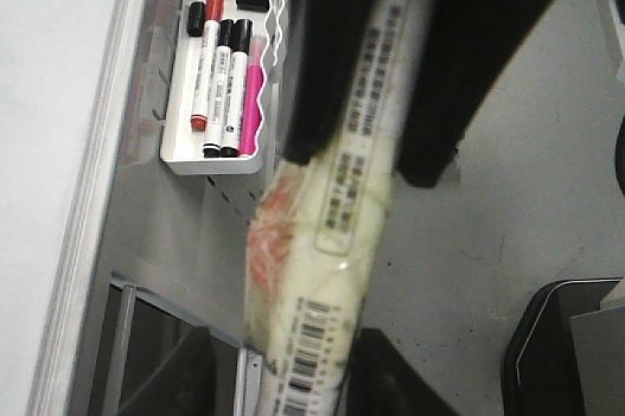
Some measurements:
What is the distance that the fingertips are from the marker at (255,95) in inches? 16.0
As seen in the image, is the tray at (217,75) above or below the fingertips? above
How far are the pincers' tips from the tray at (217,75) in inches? 16.9
